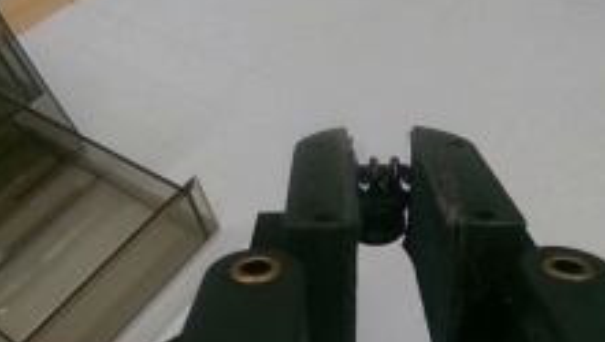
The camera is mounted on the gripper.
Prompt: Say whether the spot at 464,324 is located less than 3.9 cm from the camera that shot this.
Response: No.

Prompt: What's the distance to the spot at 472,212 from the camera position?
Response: About 8.6 cm.

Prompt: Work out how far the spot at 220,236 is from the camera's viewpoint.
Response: About 30.2 cm.

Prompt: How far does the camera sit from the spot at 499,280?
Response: About 8.4 cm.

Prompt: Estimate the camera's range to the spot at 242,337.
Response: About 6.6 cm.

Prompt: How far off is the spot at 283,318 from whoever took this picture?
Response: About 6.9 cm.

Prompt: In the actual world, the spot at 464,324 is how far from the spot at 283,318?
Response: About 3.2 cm.

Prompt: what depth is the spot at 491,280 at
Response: About 8.4 cm.

